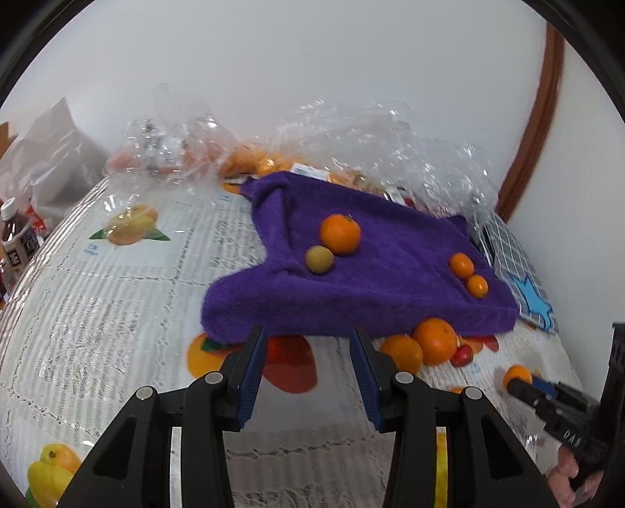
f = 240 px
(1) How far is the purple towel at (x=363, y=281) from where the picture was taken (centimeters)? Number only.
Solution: 22.9
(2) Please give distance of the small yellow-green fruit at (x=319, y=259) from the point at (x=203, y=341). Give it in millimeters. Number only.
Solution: 116
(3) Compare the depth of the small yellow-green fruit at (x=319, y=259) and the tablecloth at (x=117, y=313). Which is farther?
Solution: small yellow-green fruit
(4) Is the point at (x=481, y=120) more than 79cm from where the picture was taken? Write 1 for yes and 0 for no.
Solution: 0
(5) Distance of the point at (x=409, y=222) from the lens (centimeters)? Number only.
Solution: 36.0
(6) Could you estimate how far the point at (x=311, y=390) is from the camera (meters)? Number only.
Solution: 0.137
